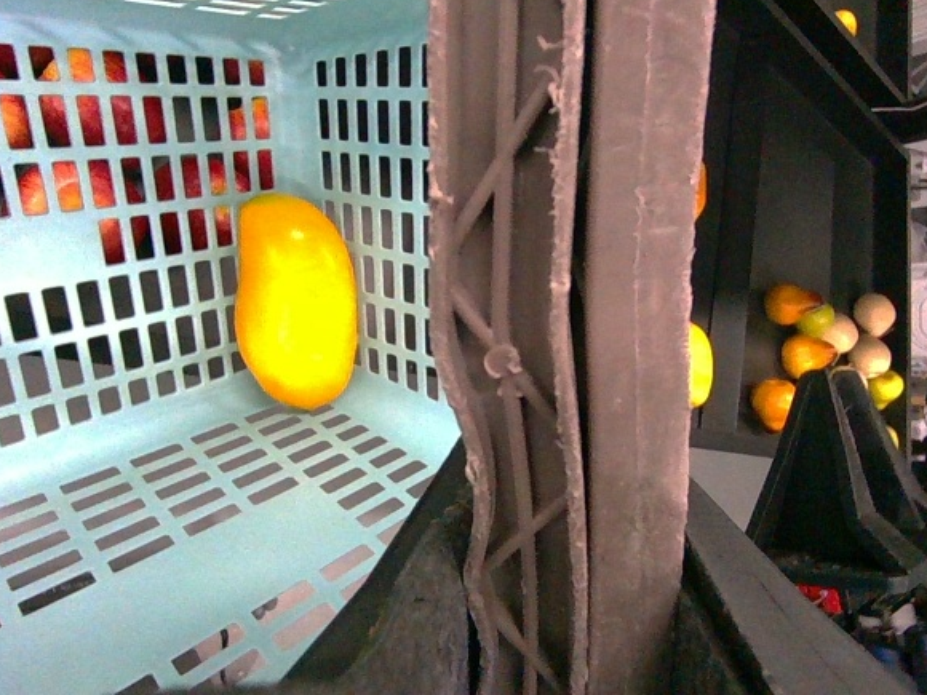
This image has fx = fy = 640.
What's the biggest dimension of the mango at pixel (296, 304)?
~11.3 cm
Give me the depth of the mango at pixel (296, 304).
~32.2 cm
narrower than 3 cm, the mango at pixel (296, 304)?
No
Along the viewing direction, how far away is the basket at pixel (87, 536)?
~26.2 cm
